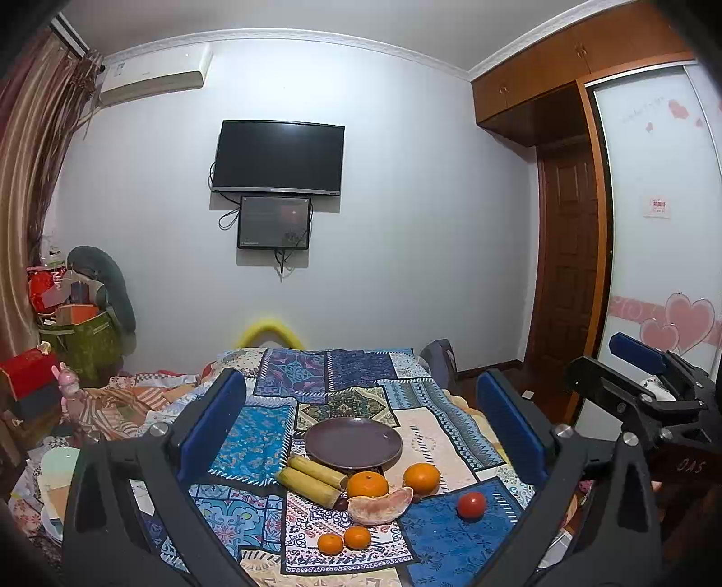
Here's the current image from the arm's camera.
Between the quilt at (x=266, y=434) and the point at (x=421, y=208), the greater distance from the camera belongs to the point at (x=421, y=208).
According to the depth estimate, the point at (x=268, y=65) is one hundred twenty-nine centimetres from the camera.
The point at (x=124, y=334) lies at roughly one hundred twenty-four centimetres from the camera.
